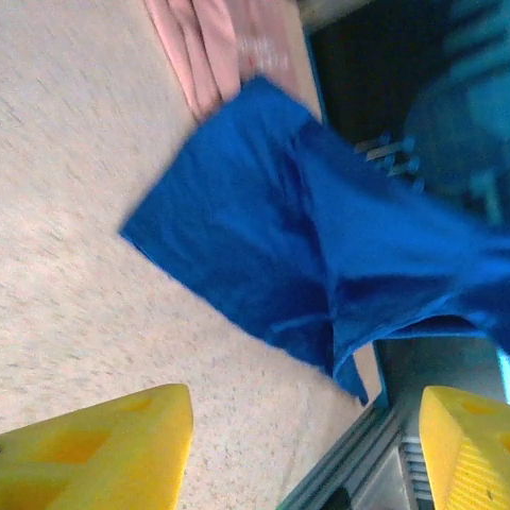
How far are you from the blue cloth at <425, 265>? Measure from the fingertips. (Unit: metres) about 0.344 m
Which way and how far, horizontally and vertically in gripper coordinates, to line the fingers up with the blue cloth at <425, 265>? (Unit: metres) right 0.119 m and down 0.124 m
